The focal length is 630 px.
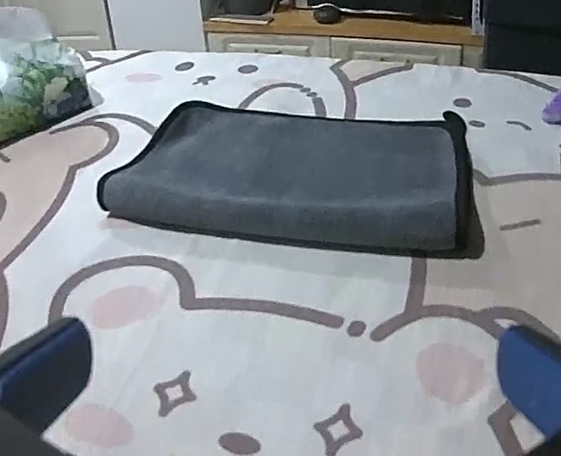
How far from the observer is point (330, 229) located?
0.478 m

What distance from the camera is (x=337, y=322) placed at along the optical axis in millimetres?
420

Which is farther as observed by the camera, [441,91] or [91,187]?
[441,91]

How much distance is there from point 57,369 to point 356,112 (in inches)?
22.54

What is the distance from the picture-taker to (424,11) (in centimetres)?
219.4

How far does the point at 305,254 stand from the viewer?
1.567ft

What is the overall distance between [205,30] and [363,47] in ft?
2.110

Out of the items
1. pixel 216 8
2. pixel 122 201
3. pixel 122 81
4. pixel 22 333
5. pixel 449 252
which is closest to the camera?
pixel 22 333

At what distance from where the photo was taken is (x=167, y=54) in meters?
0.819

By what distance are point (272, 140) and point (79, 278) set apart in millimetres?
230

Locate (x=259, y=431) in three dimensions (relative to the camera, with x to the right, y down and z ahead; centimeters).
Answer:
(-1.2, 11.9, 35.6)

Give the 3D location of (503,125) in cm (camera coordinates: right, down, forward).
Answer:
(22.9, -10.4, 61.2)

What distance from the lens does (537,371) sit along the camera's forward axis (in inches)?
4.46

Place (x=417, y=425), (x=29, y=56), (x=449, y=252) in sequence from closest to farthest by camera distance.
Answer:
(x=417, y=425)
(x=449, y=252)
(x=29, y=56)

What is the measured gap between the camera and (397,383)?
0.375 metres

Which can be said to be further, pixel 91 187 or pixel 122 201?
pixel 91 187

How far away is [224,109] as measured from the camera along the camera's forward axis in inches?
25.70

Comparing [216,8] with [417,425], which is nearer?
[417,425]

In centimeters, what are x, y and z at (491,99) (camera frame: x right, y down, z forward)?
(23.1, -13.8, 65.2)

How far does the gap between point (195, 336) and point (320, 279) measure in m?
0.101

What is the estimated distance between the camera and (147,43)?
8.340 feet

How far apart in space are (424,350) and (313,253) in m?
0.124

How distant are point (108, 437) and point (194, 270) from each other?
0.511 ft
